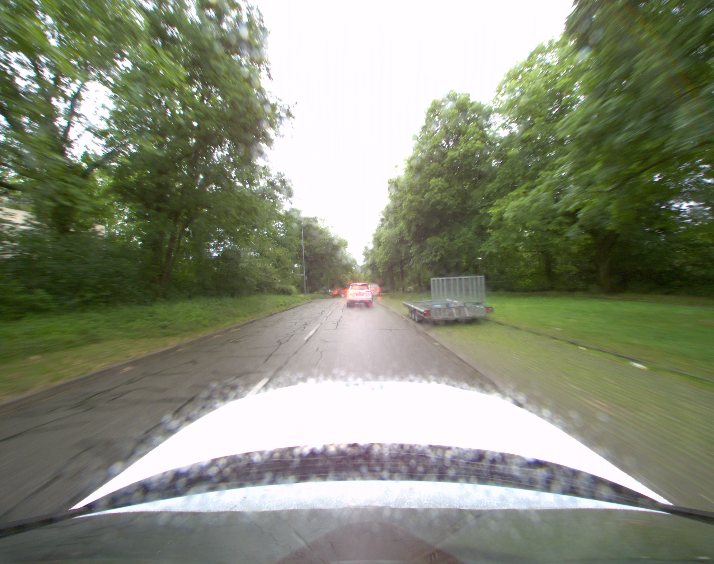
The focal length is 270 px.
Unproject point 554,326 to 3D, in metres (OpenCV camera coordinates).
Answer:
(5.13, 1.22, 7.14)

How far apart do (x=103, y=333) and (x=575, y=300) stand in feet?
60.6

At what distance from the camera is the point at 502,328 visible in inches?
316

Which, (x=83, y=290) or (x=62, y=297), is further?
(x=83, y=290)

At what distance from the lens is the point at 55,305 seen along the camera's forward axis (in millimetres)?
8531

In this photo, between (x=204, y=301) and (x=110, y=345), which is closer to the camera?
(x=110, y=345)

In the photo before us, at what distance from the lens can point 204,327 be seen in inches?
374

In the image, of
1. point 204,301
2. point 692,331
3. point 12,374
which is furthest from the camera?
point 204,301

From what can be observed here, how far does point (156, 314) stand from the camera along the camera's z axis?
994 cm

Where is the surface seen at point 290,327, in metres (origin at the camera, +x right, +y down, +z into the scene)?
(-2.67, 1.75, 9.97)

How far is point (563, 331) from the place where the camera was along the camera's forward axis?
6.58m

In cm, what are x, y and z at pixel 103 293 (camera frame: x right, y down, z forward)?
(-943, 49, 974)

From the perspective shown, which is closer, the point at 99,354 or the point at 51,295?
the point at 99,354

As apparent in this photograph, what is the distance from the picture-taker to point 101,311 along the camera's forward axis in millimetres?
9421

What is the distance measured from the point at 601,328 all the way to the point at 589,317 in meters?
1.66

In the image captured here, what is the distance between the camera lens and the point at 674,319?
709cm

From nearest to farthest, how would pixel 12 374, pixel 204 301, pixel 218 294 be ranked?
pixel 12 374
pixel 204 301
pixel 218 294

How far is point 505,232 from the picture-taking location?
15786 mm

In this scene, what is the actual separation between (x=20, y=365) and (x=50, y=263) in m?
7.89

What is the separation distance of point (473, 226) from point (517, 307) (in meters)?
9.41

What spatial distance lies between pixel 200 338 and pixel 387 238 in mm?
21257

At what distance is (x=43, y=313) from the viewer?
7992 mm

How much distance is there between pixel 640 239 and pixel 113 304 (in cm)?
2743
